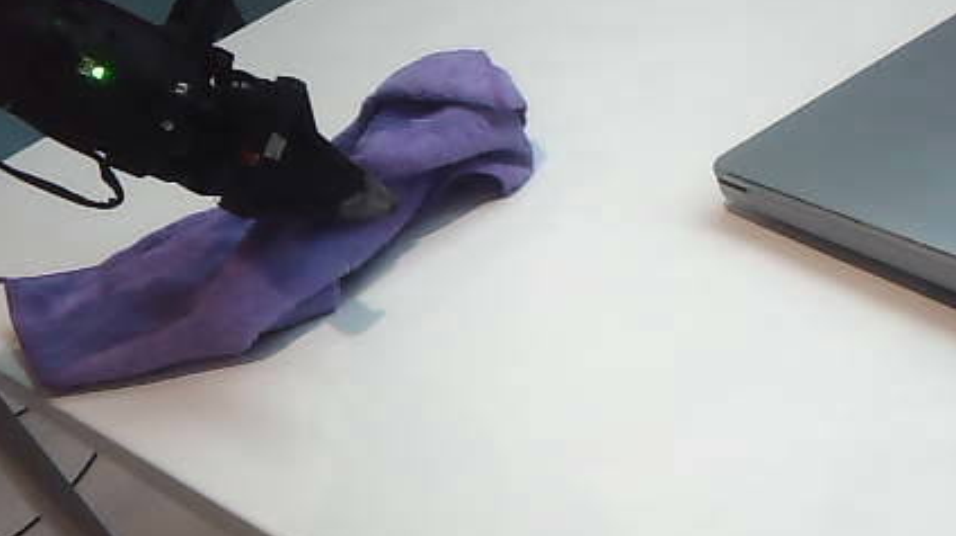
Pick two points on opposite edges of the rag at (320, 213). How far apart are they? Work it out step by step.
Actual span: about 26.9 cm
Edges: (26, 369), (527, 105)
Span in the image = sqrt((527 - 26)^2 + (369 - 105)^2) = 566 px
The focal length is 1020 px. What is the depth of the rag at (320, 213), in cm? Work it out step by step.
Distance = focal length * actual span / span in the image = 1020 * 26.9 / 566 = 48.5 cm
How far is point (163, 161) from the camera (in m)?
0.418
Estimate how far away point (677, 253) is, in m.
0.415
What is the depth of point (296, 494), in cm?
36.1
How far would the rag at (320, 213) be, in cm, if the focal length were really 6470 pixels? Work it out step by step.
Distance = focal length * actual span / span in the image = 6470 * 26.9 / 566 = 307.5 cm
